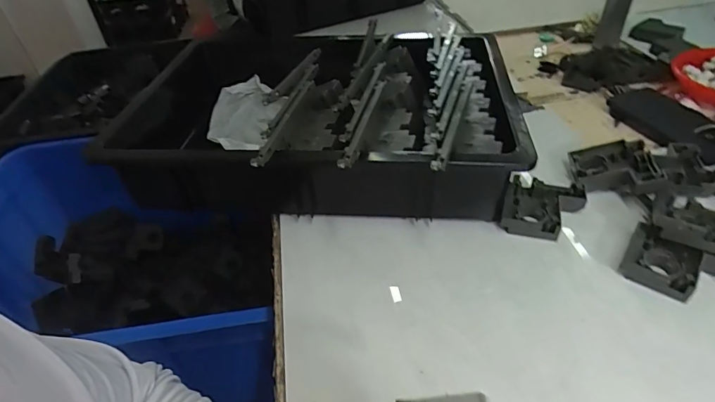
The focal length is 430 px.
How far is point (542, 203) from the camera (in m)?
0.438
